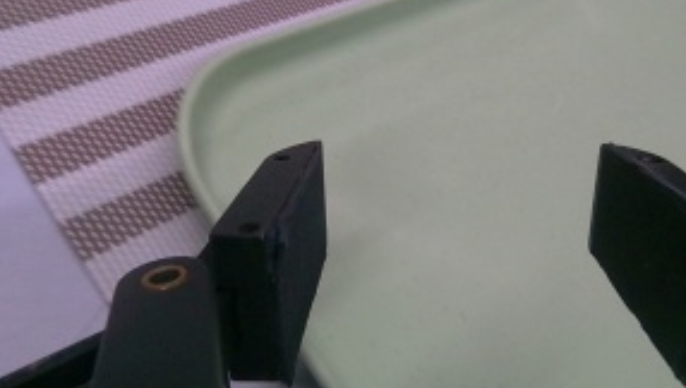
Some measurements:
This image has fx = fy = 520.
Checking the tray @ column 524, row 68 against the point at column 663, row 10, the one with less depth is the tray @ column 524, row 68.
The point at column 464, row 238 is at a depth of one hundred sixty millimetres.
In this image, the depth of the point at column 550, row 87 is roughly two hundred two millimetres.
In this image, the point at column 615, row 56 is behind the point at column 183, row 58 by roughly sixty-three millimetres.
